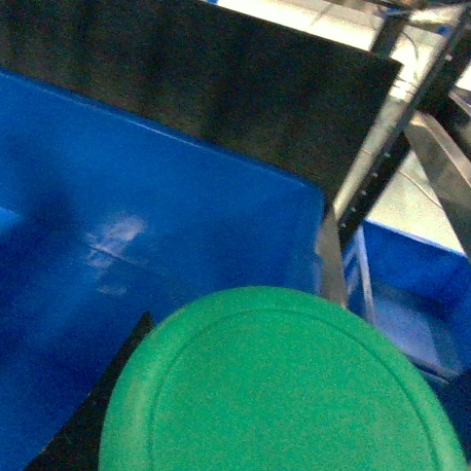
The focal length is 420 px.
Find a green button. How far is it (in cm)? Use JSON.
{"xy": [201, 373], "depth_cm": 8.8}
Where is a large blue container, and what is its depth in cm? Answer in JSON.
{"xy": [20, 214], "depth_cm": 49.9}
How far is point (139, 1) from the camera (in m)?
0.356
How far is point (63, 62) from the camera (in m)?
0.405
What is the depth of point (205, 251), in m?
0.433
